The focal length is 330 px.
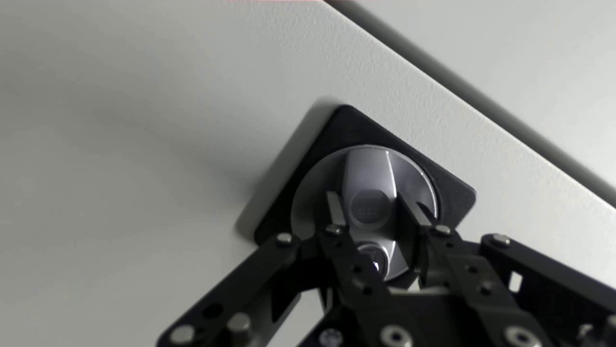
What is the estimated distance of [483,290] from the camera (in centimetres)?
8.8

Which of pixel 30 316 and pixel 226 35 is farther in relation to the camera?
pixel 30 316

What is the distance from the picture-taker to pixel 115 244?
0.175 meters

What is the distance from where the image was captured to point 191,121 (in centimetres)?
16.2

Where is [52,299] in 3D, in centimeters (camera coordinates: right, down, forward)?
(-13.7, 6.9, 18.0)

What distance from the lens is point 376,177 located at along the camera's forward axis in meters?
0.158

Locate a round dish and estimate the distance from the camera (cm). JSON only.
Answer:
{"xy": [313, 193], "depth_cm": 16.5}

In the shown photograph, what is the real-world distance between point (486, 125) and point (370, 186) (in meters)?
0.065

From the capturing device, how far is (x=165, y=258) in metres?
0.176

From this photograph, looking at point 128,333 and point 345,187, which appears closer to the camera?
point 345,187

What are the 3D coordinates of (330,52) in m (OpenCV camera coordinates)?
(0.013, -0.057, 0.155)

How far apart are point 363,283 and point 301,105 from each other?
0.096 metres

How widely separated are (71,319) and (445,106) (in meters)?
0.229

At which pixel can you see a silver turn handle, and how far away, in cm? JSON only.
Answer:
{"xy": [370, 176], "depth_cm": 15.8}

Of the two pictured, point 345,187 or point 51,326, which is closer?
point 345,187

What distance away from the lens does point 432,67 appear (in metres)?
0.158

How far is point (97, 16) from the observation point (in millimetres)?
152

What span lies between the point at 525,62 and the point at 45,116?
0.232m

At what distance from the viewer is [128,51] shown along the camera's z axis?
15.5cm
